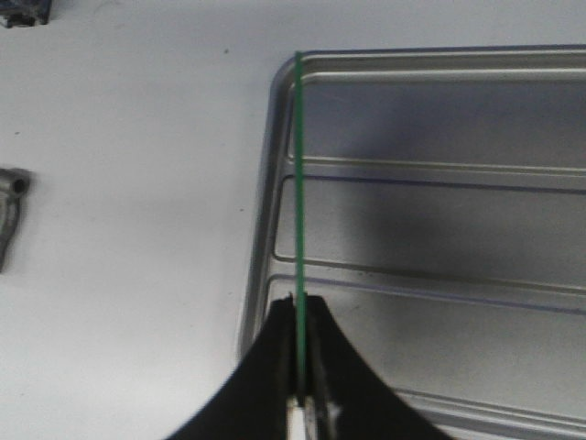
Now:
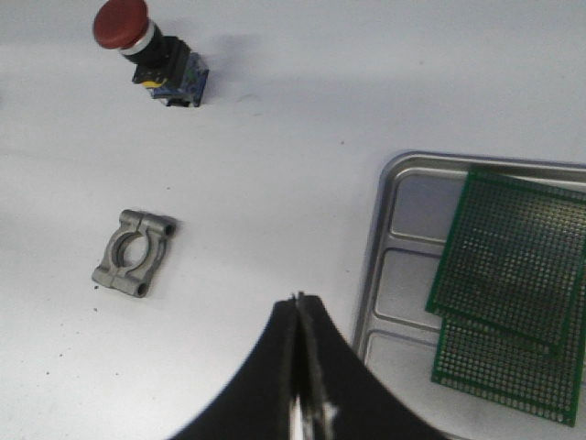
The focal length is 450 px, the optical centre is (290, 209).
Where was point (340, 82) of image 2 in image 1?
out of view
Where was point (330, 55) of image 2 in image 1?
out of view
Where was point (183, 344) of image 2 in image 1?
[51, 322]
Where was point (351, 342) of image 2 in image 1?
[248, 294]
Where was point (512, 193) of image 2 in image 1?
[426, 92]
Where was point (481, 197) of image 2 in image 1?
[390, 101]
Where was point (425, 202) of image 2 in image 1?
[326, 114]
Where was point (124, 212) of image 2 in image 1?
out of view
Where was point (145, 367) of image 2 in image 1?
[8, 355]
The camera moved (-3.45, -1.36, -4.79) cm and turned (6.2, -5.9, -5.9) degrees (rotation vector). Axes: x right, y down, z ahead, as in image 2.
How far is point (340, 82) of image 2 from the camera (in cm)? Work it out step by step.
In image 1: out of view, so can't triangulate
Estimated depth ≈ 29.8 cm
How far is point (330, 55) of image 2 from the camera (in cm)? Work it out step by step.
In image 1: out of view, so can't triangulate
Estimated depth ≈ 30.8 cm
